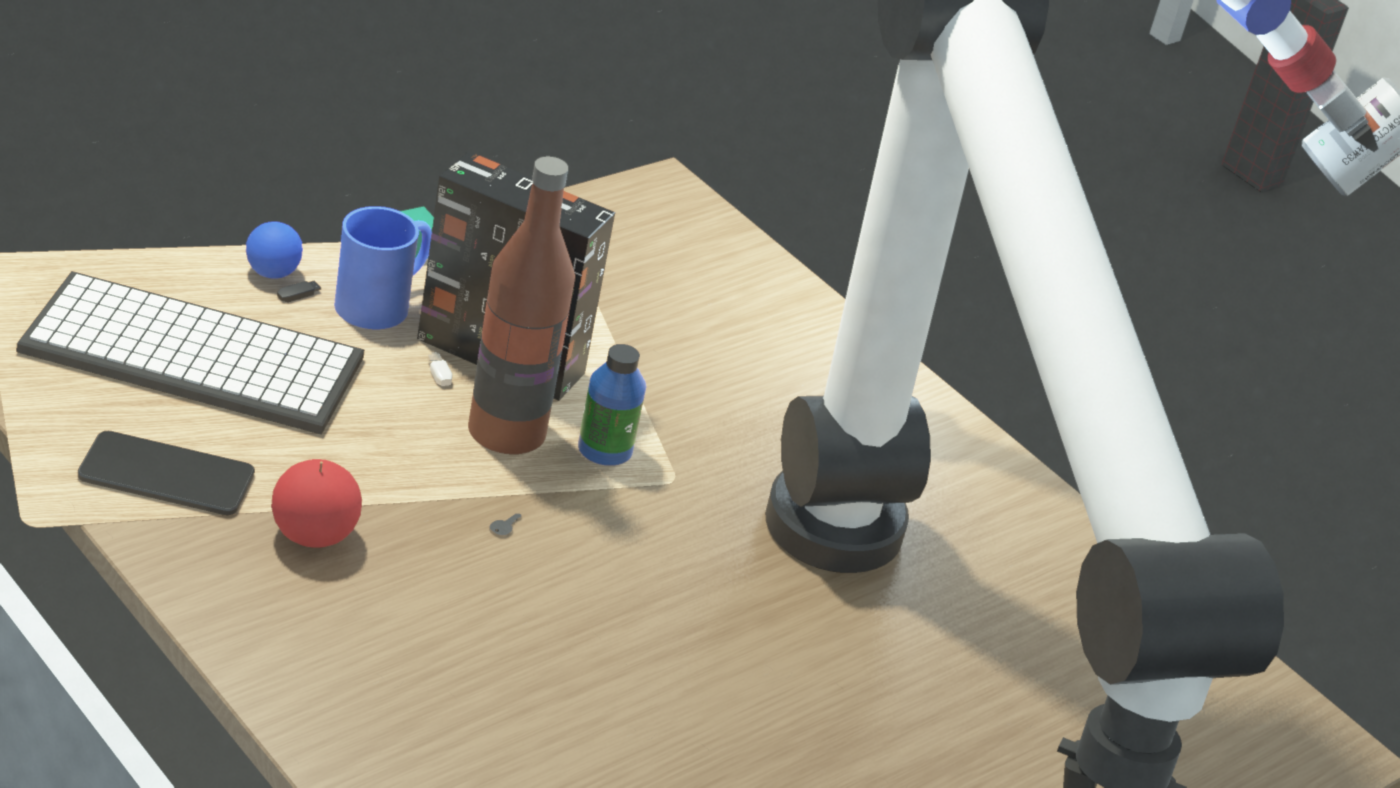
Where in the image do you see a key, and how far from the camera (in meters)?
[503, 526], 2.294 meters

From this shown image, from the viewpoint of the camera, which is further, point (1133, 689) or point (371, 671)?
point (371, 671)

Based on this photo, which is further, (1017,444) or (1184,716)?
(1017,444)

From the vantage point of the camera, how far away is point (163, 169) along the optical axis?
424.5 centimetres

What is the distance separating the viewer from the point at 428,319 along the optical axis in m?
2.480

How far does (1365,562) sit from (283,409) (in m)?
2.181

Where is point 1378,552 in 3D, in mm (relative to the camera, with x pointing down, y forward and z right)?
(252, 3998, 1078)

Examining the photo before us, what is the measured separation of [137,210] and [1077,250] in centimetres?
255.8

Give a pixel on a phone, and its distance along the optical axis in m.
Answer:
(166, 472), 2.262 m

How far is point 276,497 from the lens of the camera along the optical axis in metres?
2.200

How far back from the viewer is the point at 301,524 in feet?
7.178

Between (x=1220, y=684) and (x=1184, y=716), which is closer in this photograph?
(x=1184, y=716)

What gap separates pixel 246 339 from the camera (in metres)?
2.423

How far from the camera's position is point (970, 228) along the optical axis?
455.3 centimetres

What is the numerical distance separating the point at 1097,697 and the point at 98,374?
97.4cm

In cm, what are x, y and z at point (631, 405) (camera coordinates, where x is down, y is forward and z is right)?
(1.1, 235.7, -6.4)

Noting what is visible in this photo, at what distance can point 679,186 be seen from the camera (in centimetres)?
281.2

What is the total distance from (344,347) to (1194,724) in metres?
0.879

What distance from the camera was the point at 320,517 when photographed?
7.170ft
